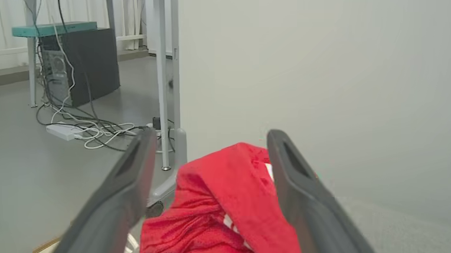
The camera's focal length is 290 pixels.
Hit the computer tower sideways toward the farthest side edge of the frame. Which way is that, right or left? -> right
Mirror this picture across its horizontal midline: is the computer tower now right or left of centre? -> left
